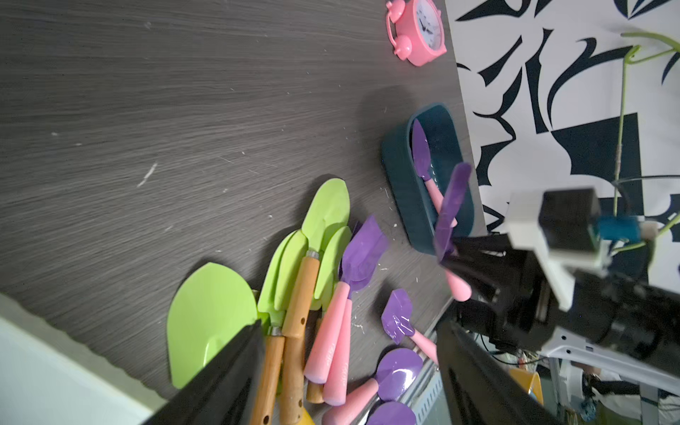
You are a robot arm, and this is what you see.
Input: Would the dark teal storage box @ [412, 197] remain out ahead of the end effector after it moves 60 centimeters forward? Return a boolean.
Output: false
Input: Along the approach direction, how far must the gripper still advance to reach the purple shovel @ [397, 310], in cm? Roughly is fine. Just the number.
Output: 20
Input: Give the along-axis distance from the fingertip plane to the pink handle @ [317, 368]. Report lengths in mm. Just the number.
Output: 82
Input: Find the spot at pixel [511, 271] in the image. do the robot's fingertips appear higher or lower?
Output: lower
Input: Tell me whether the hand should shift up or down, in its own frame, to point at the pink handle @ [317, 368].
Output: down
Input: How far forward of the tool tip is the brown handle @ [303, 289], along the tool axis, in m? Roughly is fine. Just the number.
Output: 0.13
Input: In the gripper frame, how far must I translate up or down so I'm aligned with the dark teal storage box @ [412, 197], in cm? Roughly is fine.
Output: down 7
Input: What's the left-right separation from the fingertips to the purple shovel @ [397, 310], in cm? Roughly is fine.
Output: right 8
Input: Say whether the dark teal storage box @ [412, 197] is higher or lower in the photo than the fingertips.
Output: higher
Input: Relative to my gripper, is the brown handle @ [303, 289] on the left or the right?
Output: left
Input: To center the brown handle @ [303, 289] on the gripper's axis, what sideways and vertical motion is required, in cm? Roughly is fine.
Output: left 5, then down 10
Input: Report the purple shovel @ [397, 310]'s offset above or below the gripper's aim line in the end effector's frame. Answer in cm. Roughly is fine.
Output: down 22
